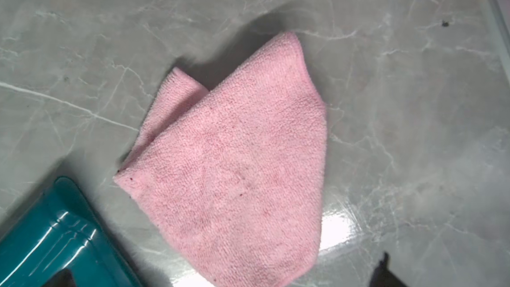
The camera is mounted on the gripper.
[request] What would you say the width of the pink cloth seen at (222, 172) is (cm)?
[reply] 16.1 cm.
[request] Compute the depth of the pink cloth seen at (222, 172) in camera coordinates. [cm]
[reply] 22.8 cm.
